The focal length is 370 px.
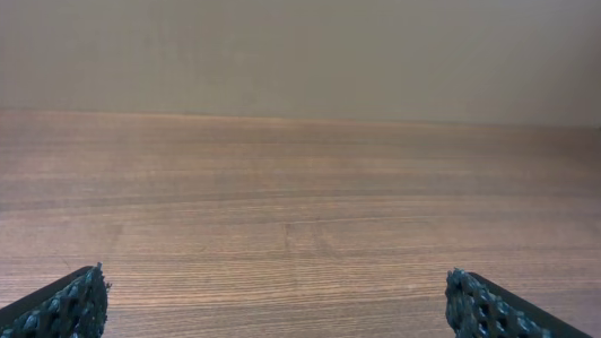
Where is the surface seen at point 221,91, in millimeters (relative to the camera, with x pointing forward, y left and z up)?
(593, 129, 128)

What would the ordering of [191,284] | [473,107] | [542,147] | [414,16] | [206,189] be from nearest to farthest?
[191,284] → [206,189] → [414,16] → [542,147] → [473,107]

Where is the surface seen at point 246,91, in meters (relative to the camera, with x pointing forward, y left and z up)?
(0.601, 0.089, 0.129)

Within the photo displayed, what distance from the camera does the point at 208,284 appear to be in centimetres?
31.1

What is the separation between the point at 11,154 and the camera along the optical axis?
445mm

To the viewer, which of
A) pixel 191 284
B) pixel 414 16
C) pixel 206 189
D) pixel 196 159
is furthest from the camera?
pixel 414 16

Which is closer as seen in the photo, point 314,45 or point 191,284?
point 191,284

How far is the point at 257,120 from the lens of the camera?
616 millimetres

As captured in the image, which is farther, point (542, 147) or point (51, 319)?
point (542, 147)

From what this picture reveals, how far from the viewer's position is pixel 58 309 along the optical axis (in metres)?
0.074

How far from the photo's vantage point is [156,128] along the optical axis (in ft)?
1.811

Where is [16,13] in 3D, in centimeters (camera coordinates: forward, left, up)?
(48.0, 39.5, 21.6)

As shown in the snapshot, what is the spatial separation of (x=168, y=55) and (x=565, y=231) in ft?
1.900

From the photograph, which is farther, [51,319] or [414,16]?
[414,16]

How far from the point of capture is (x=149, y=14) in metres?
0.513

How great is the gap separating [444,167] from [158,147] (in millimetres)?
411

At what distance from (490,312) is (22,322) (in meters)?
0.095

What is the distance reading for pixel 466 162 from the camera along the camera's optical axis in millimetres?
569

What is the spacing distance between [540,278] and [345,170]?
0.246m

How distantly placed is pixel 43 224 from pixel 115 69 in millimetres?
288

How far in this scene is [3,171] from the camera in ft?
1.356

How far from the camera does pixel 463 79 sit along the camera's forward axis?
662 millimetres

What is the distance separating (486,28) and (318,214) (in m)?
0.457
